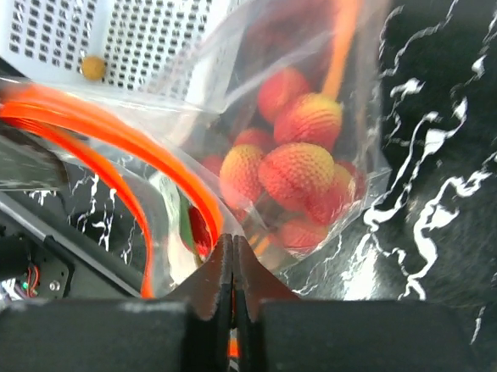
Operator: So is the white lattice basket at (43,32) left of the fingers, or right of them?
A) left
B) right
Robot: A) left
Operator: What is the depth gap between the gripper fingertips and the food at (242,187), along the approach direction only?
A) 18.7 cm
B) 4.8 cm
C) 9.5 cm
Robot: B) 4.8 cm
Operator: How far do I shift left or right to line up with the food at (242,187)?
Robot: right by 0.5 cm
